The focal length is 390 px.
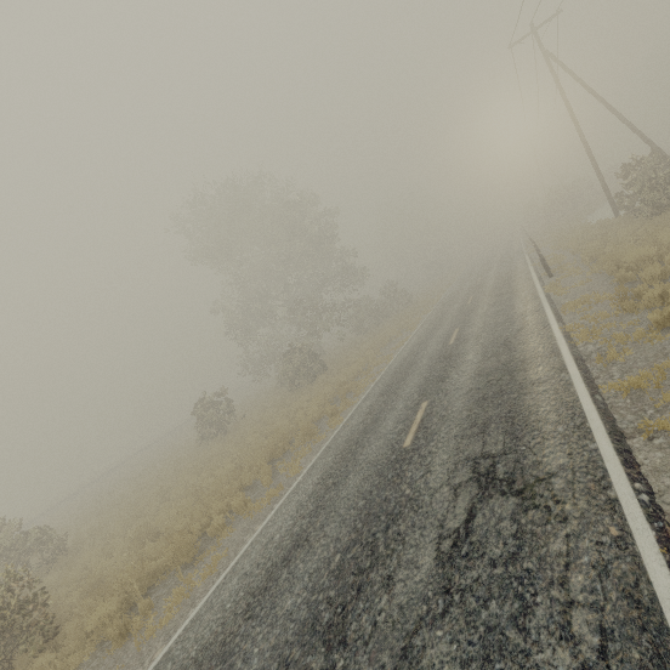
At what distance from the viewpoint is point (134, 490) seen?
2275cm

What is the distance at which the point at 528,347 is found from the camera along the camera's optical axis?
1023 cm

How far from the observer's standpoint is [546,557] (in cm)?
419

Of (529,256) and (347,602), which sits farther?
(529,256)

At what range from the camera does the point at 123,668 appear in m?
7.36

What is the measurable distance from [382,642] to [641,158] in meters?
22.9

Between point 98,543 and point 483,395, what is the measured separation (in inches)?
665

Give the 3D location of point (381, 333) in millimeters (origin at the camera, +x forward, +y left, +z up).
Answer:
(29757, -3660, 194)

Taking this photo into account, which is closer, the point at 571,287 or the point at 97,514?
the point at 571,287

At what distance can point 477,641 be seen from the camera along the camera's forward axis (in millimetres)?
3774

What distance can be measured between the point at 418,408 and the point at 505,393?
2575mm

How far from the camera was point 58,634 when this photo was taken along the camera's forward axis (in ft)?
33.0

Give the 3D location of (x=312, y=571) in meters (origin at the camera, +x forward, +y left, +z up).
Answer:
(6.28, 0.33, -3.66)

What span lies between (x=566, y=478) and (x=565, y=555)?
49.5 inches

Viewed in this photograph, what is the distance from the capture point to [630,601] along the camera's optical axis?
11.1 feet

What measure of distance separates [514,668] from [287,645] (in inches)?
115

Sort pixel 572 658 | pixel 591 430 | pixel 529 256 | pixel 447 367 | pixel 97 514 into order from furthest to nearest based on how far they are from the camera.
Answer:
pixel 529 256 → pixel 97 514 → pixel 447 367 → pixel 591 430 → pixel 572 658

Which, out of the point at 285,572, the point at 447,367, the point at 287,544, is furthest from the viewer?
the point at 447,367

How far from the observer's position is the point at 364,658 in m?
4.28

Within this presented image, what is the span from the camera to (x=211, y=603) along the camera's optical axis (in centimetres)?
728

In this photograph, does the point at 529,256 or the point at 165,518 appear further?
the point at 529,256

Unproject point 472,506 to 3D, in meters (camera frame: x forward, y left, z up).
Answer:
(5.55, -1.96, -2.42)
